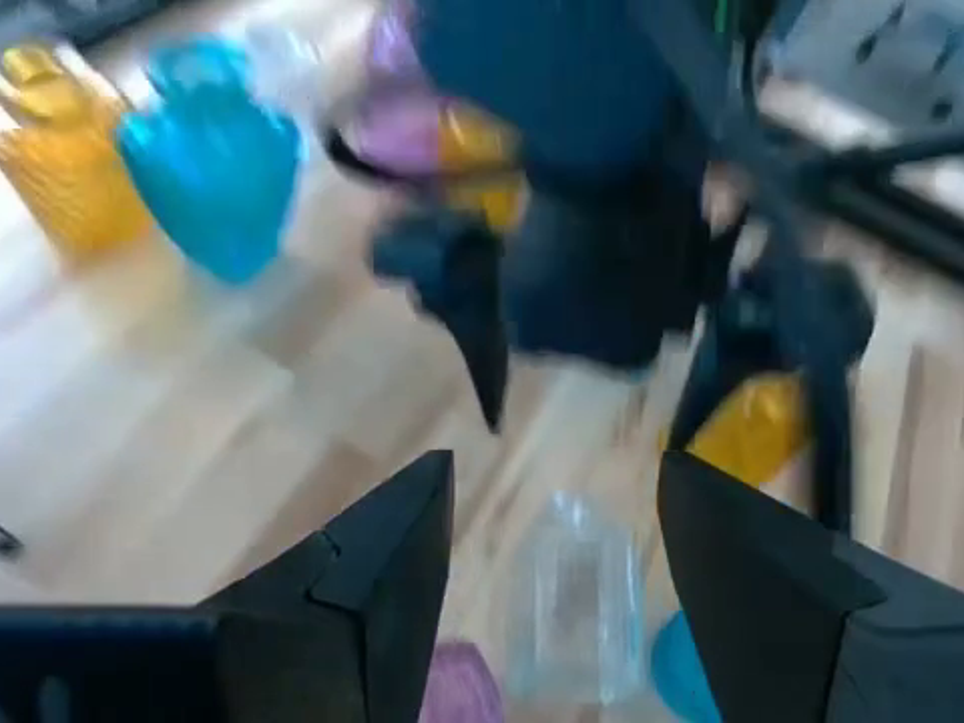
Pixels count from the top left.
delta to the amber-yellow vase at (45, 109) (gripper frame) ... Left 0.24 meters; up 0.07 meters; forward 0.24 meters.
